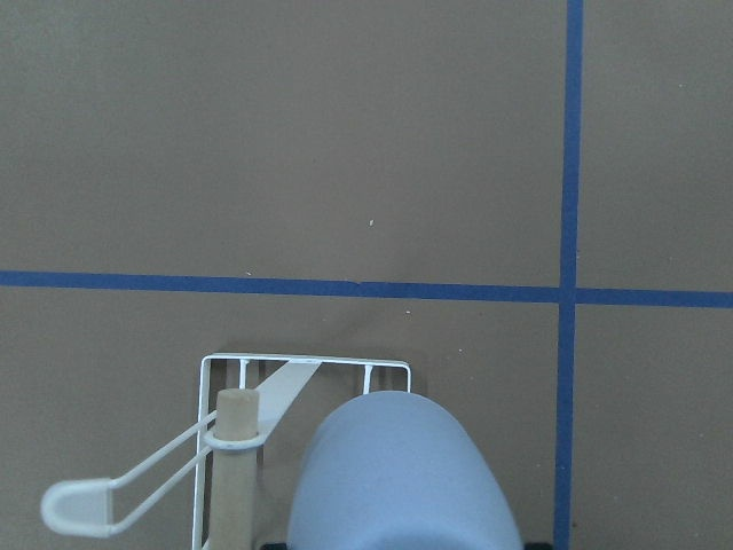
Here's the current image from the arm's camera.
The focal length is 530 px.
Query: Depth to the spot at pixel (73, 390), please. Use meters. No need to be exact. Leave out the unit.
Result: 0.34
Query: If I drew a straight line from the spot at pixel (95, 67) to the spot at pixel (55, 44), how long would it be? Use meters. No need to be exact. Leave out the unit.
Result: 0.03
Query: Depth of the spot at pixel (325, 500) from the viewer? Use meters. No need to be exact. Leave out the unit.
Result: 0.14
Query: Along the viewing direction, how far away is the spot at pixel (91, 344)? Use meters. No need to be exact. Leave out the unit.
Result: 0.34
Query: Measure the spot at pixel (73, 390) to the spot at pixel (637, 162), straight line. Use meters. No need to be exact. Leave out the unit.
Result: 0.37
Query: Would the spot at pixel (55, 44) be more than 0.22 m from the camera in this shot? Yes or no?
Result: Yes.
Query: What depth would a depth sensor at the camera report for the spot at pixel (95, 67)? Use meters. No need to be exact. Leave out the unit.
Result: 0.33
